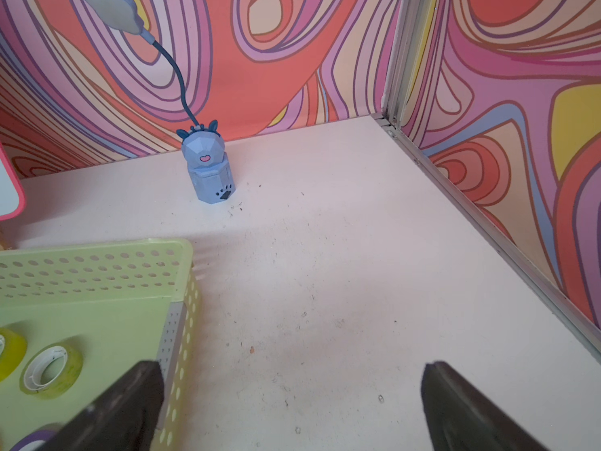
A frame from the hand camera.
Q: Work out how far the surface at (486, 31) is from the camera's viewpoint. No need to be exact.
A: 39cm.
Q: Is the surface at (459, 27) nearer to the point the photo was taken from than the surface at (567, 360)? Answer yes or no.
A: No.
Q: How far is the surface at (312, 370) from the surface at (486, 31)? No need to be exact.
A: 49cm.
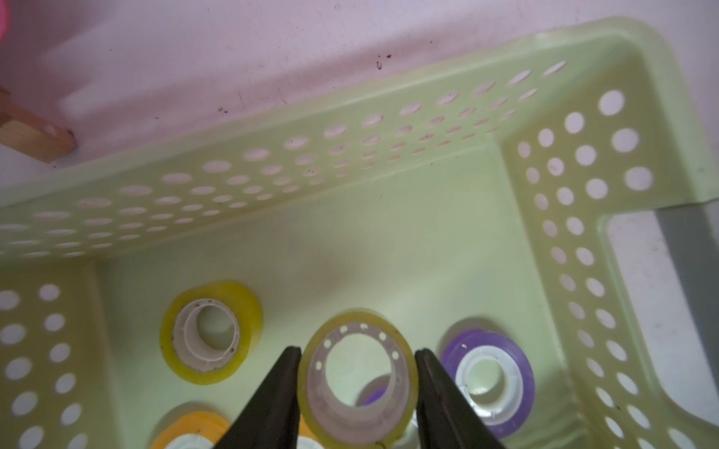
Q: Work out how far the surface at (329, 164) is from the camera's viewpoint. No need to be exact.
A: 12cm.
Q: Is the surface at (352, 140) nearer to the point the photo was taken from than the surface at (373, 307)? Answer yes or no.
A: Yes.
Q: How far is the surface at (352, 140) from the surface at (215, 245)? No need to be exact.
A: 11cm.
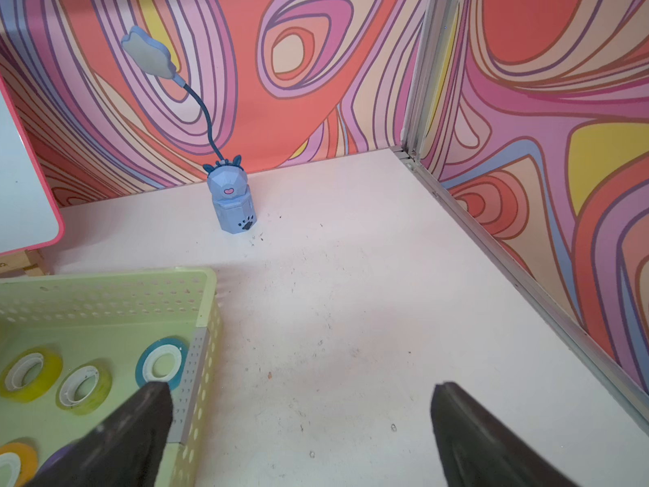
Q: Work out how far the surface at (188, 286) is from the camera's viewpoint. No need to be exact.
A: 29cm.
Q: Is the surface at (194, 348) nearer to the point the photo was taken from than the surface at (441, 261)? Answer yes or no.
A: Yes.
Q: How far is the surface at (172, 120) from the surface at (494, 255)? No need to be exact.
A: 60cm.
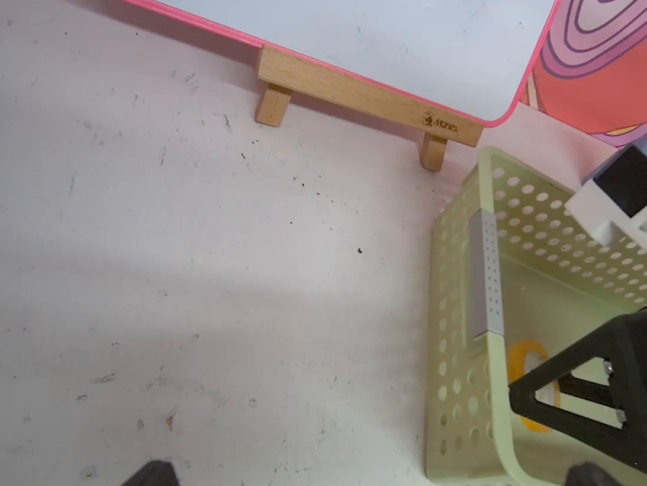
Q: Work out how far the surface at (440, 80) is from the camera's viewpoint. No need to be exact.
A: 33cm.
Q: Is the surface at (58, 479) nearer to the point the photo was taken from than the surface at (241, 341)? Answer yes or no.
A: Yes.
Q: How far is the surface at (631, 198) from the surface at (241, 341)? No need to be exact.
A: 23cm.
